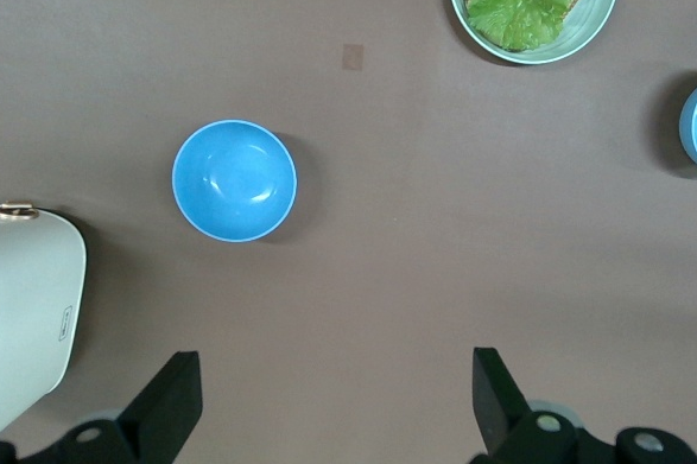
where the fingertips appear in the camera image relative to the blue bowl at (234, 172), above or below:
Below
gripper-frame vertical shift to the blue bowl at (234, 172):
Up 4.2 cm
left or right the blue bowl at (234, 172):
Left
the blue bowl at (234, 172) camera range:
55.0 cm
